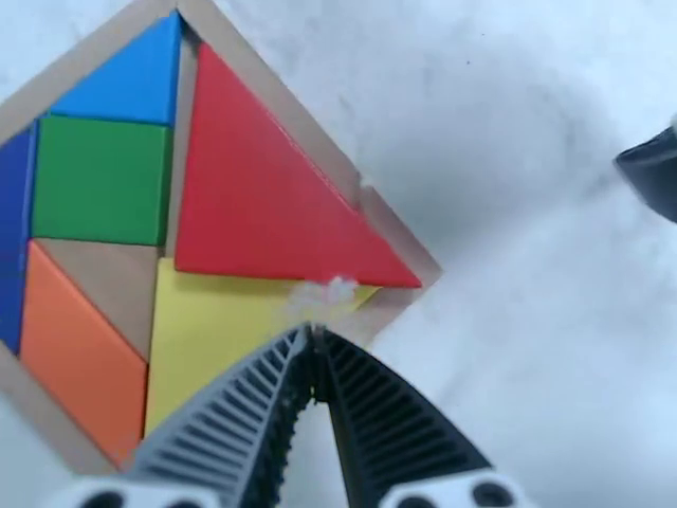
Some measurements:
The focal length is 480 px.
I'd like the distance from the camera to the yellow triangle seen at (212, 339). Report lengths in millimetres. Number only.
137
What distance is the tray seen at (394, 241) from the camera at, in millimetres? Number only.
143
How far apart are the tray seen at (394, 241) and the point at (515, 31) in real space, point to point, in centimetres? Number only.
7.1
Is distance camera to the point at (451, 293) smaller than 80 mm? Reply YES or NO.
NO
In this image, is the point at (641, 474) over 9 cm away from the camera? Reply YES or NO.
YES
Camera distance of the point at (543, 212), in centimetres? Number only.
14.6
